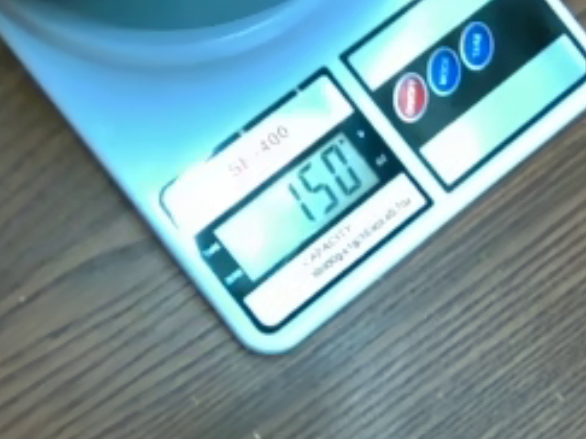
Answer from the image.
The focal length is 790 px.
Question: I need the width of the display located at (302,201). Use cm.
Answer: 2.1 centimeters

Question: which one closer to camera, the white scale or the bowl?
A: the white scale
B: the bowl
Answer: B

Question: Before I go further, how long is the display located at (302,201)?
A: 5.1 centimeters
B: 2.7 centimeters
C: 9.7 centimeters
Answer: A

